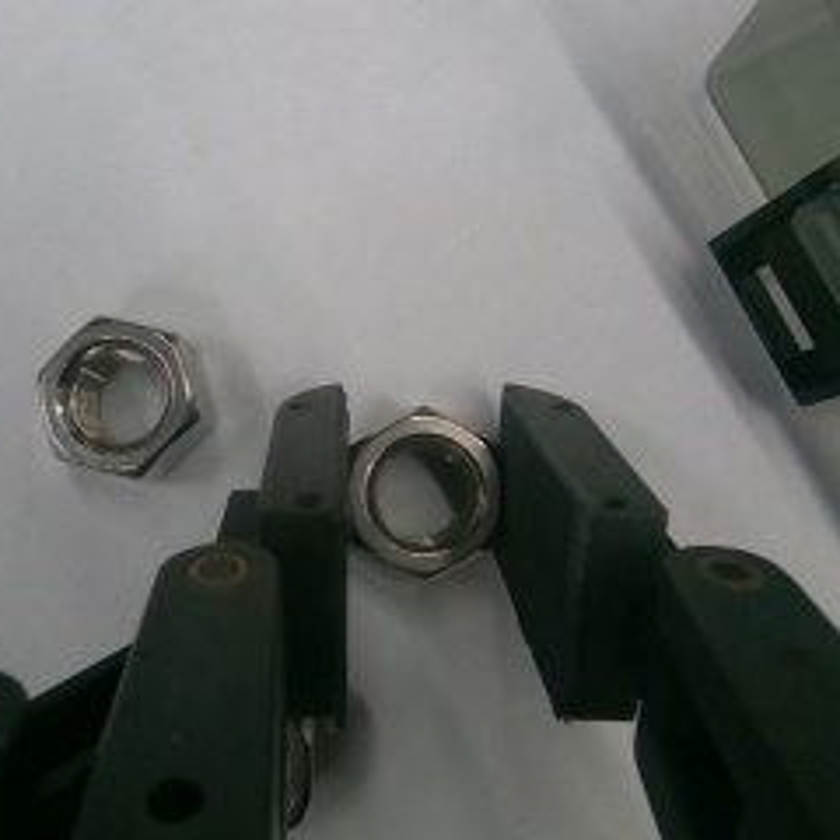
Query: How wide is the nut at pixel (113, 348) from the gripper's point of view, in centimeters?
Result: Best guess: 2.2 centimeters.
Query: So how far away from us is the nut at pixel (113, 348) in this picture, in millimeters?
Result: About 104 millimeters.
